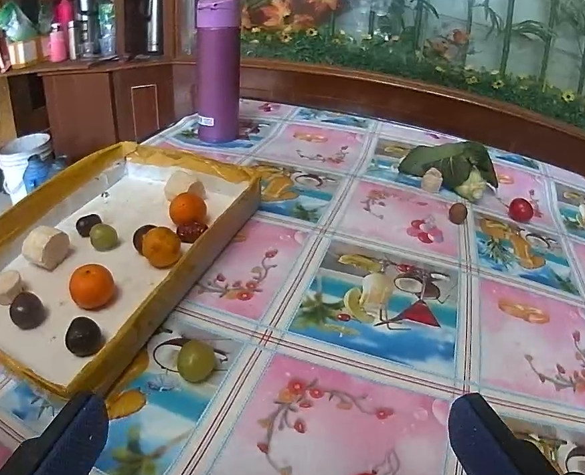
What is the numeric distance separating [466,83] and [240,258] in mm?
1211

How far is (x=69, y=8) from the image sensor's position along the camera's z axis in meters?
1.52

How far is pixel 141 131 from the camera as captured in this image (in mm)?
1560

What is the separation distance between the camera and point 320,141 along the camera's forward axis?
61.5cm

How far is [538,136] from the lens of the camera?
3.883 feet

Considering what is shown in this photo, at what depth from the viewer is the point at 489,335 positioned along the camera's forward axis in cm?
29.4

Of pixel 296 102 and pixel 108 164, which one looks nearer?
pixel 108 164

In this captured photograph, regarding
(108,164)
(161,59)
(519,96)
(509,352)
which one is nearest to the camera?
(509,352)

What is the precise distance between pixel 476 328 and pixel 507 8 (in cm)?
130.8

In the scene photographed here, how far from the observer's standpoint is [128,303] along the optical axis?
29.4 centimetres

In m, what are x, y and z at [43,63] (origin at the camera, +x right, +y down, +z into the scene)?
(-1.136, -0.843, 1.536)

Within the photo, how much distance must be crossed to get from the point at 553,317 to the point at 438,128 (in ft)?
3.64

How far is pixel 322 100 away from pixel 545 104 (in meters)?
0.79

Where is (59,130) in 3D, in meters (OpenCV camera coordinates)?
(-1.029, -0.501, 1.591)

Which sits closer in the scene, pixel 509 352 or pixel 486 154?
pixel 509 352

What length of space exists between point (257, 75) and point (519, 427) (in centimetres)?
140.7

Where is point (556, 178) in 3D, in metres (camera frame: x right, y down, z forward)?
(0.421, -0.102, 0.556)

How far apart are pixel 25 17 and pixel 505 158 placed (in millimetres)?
2042

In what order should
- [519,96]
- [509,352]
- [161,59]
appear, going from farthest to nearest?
[161,59], [519,96], [509,352]

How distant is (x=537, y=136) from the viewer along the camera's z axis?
1185mm

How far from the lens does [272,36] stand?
1.36 metres

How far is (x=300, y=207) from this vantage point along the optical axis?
0.44 m

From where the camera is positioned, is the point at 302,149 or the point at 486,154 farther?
the point at 302,149
